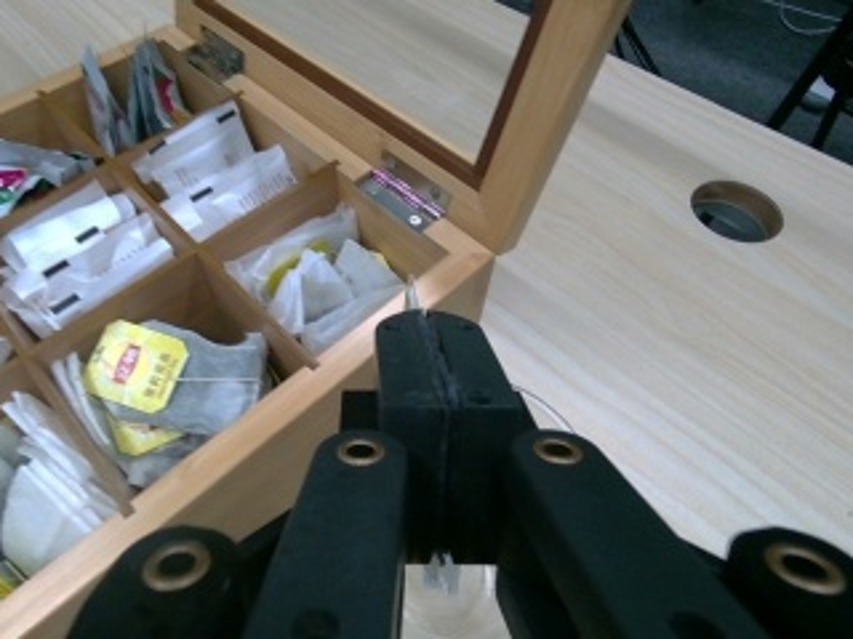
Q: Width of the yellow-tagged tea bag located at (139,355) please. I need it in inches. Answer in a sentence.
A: The yellow-tagged tea bag located at (139,355) measures 1.2 in across.
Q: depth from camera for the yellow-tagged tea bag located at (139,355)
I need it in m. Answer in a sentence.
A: The estimated depth of the yellow-tagged tea bag located at (139,355) from the camera is 0.207 m.
